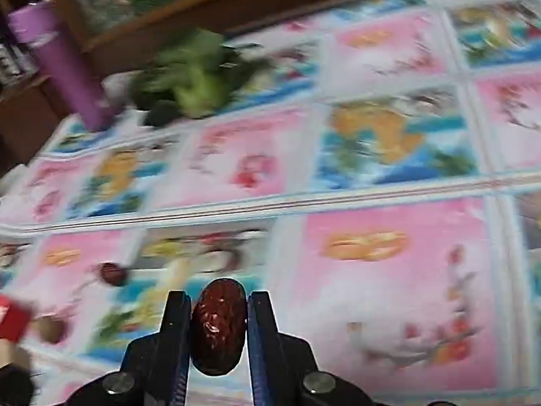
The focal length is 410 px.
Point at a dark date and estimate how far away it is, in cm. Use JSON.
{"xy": [220, 313], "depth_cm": 11.6}
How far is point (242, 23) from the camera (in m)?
1.259
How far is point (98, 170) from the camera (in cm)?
50.0
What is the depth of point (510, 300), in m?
0.172
